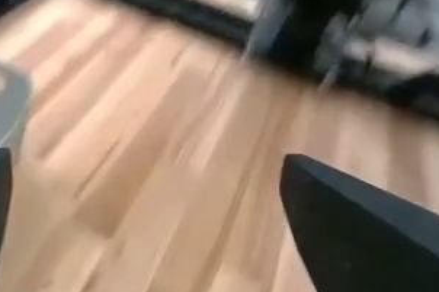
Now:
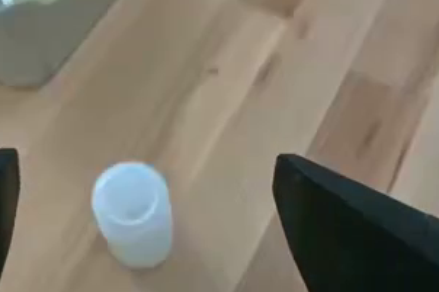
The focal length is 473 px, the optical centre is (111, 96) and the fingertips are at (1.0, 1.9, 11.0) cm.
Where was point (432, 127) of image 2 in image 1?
out of view
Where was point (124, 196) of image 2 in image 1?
out of view
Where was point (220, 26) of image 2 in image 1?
[55, 244]
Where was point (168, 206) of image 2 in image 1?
out of view
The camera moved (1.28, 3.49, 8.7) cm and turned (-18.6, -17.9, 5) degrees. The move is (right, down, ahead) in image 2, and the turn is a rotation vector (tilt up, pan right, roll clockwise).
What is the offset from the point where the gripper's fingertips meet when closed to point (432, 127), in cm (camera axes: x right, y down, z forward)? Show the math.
Same point in image 1: out of view, so can't triangulate
Depth ≈ 25.0 cm
Right of the camera ≈ 17.2 cm
Down from the camera ≈ 1.6 cm
From the fingertips = (right, down, depth) - fingertips = (17.2, 1.6, 25.0) - (1.0, 1.9, 11.0) = (16.2, -0.3, 14.0) cm
Between the fingers? no
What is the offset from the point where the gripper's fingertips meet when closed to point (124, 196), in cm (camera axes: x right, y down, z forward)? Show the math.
Same point in image 1: out of view, so can't triangulate
Depth ≈ 19.1 cm
Right of the camera = (x - centre x) * depth / focal length = (124 - 111) * 19.1 / 473 = 0.5 cm
Down from the camera = (y - centre y) * depth / focal length = (196 - 96) * 19.1 / 473 = 4.0 cm
From the fingertips = (right, down, depth) - fingertips = (0.5, 4.0, 19.1) - (1.0, 1.9, 11.0) = (-0.5, 2.1, 8.1) cm
Between the fingers? no
